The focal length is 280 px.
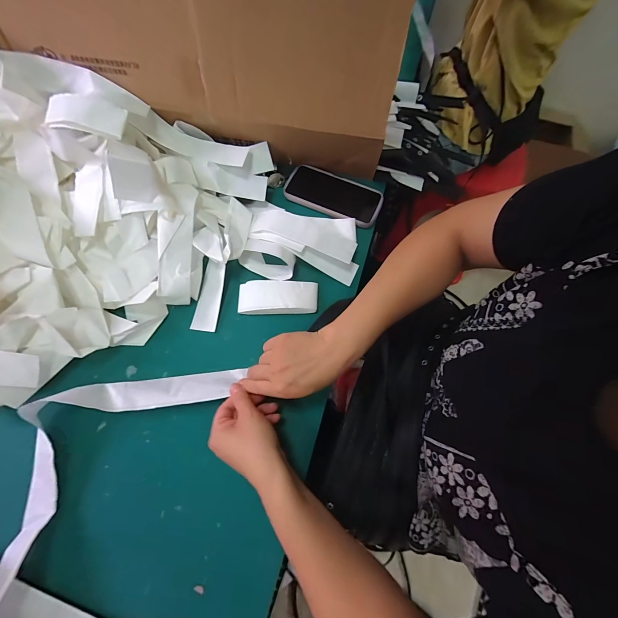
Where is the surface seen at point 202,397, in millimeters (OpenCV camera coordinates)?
(-138, 115, 363)

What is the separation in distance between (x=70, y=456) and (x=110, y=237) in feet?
0.97

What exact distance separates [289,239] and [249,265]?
0.252 ft

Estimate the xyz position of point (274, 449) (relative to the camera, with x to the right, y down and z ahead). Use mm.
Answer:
(-37, 154, 306)

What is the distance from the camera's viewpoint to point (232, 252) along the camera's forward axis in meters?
0.43

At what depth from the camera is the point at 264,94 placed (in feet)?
1.39

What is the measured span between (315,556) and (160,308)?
0.36m

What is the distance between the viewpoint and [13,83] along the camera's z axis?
17.18 inches

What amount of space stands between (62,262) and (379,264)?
979mm

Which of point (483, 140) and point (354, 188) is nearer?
point (354, 188)

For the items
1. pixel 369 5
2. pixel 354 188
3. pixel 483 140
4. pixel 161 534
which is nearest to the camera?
pixel 161 534

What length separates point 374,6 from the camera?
37.0cm

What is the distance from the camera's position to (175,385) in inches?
14.71

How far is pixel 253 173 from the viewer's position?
1.622ft

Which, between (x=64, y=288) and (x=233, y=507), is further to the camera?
(x=64, y=288)

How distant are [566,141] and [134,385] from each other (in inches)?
75.24

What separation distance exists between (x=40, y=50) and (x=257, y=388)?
60.4 cm

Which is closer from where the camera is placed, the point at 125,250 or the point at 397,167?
the point at 125,250

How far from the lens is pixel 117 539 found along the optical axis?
0.32 metres

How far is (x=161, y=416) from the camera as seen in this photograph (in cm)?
37.6

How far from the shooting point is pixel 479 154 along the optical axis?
0.77 metres

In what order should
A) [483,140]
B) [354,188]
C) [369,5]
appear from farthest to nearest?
[483,140], [354,188], [369,5]

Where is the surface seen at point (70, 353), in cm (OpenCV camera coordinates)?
(-30.9, 5.7, 36.3)
